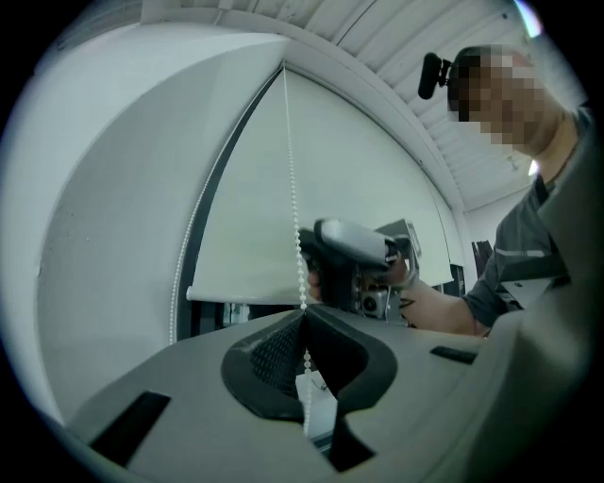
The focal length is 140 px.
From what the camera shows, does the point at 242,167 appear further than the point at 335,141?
No

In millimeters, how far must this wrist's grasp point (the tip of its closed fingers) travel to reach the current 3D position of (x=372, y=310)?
91

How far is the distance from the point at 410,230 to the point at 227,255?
0.277m

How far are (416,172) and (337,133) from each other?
0.984 m

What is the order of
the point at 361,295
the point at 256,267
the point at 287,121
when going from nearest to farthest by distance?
the point at 361,295, the point at 256,267, the point at 287,121

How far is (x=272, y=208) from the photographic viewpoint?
28.4 centimetres

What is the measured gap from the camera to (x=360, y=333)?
0.062 meters

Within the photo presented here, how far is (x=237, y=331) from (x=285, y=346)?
30 mm

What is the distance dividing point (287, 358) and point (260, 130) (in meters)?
0.473

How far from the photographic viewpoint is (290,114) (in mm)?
409

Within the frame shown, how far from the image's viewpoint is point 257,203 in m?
0.272

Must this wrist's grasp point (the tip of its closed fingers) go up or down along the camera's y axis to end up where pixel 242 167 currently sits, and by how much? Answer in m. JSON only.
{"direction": "up", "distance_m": 0.213}

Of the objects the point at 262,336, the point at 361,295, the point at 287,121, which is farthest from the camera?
the point at 287,121

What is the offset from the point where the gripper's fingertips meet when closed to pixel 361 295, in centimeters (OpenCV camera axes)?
(6.8, 1.8, 5.6)

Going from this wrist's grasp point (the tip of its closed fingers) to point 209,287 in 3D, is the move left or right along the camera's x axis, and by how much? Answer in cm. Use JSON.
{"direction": "left", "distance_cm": 15.2}

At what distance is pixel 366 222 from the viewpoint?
16.15 inches

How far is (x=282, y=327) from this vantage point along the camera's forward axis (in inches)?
2.87

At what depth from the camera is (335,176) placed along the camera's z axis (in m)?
0.404

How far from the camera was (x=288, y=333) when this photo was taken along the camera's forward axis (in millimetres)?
77

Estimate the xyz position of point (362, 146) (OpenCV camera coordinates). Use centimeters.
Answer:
(28.8, -44.8, 57.8)

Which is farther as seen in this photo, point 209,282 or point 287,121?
point 287,121

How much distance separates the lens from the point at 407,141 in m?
0.978

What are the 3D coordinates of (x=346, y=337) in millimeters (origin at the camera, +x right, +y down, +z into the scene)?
(23, 50, 63)

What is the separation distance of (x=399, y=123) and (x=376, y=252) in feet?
4.749

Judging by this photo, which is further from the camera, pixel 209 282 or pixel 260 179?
pixel 260 179

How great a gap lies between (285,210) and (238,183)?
0.114 meters

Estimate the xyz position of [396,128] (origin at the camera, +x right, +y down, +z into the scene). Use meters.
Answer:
(0.804, -0.953, 0.892)
